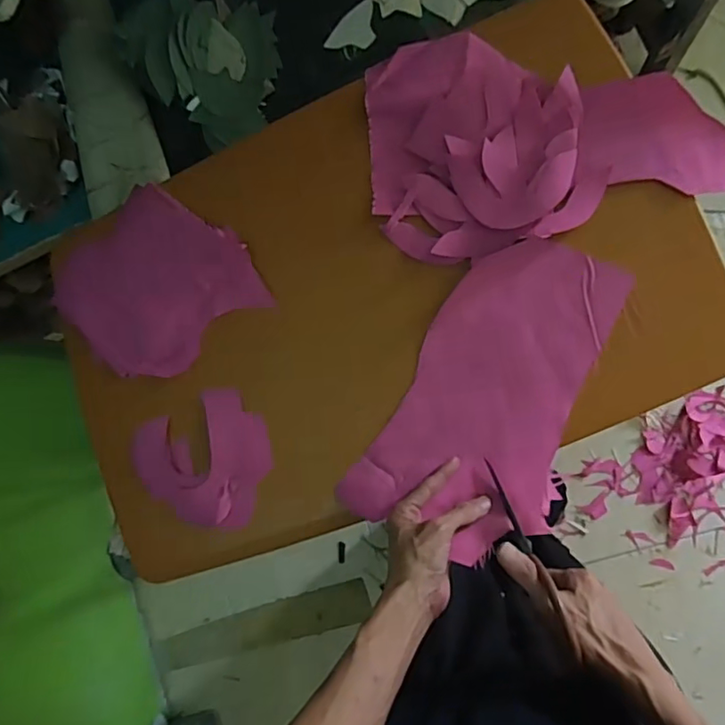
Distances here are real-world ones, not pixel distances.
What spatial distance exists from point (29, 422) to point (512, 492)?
3.383 ft

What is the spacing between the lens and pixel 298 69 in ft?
2.550

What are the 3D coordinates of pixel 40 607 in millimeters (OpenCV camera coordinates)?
(-677, 516, 1178)

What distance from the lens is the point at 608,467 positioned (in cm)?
123.0

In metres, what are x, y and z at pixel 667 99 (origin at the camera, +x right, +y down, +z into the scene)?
(0.319, -0.275, 0.586)

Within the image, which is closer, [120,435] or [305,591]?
[120,435]

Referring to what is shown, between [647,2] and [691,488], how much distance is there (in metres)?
0.996

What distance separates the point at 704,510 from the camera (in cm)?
118.6

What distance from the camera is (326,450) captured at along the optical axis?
0.651 m

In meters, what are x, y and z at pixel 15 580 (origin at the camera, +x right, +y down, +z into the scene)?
(-0.693, 0.435, 1.118)

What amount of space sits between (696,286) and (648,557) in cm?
85.8

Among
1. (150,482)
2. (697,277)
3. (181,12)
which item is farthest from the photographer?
(181,12)

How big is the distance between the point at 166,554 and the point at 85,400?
219 mm

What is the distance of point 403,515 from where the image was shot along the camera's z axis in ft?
1.802

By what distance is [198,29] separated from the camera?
2.477 ft

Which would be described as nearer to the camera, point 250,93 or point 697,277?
point 697,277

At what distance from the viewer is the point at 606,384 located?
58.0 centimetres

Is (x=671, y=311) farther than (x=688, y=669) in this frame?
No

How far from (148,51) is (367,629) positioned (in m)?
0.747

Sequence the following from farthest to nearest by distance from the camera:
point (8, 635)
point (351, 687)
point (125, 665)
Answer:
point (125, 665), point (8, 635), point (351, 687)

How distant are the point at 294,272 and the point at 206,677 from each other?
4.036 ft

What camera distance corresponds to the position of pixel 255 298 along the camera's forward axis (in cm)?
65.9

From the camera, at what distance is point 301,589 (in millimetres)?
1380
